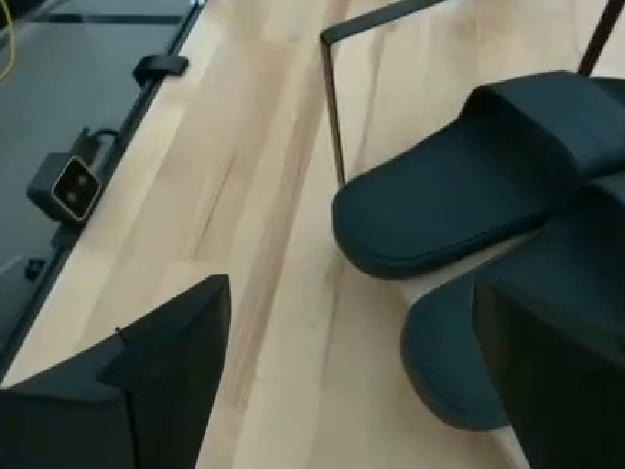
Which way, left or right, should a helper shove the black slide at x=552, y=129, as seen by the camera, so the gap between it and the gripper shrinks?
Left.
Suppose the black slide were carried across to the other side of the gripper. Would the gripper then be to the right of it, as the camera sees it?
Yes.
